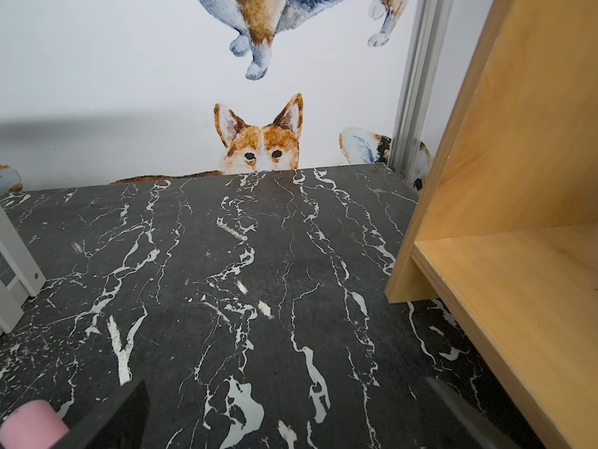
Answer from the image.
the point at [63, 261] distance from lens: 11.9 inches.
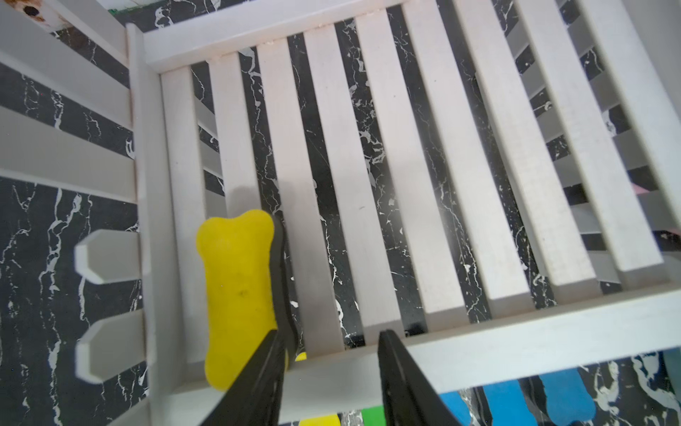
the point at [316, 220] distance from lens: 5.0 inches.
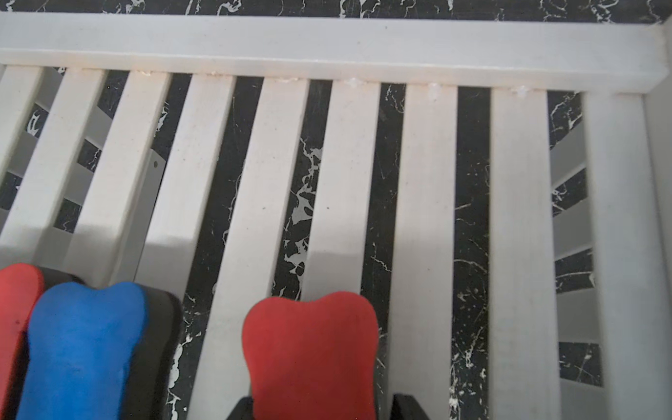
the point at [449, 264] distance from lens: 4.4 inches.
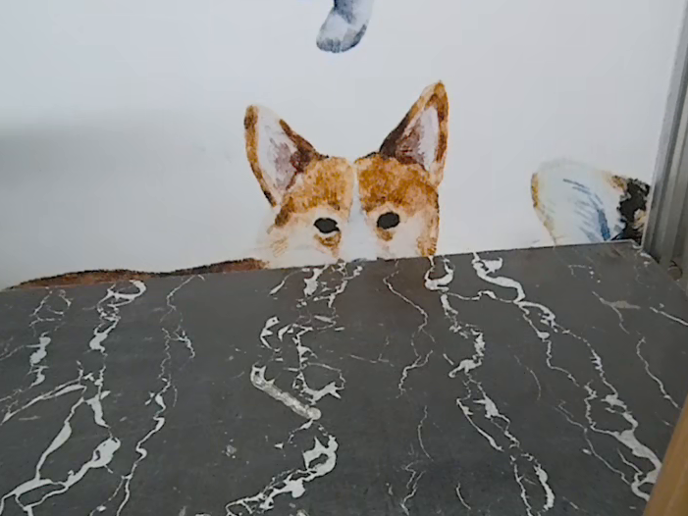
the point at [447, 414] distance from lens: 12.9 inches.
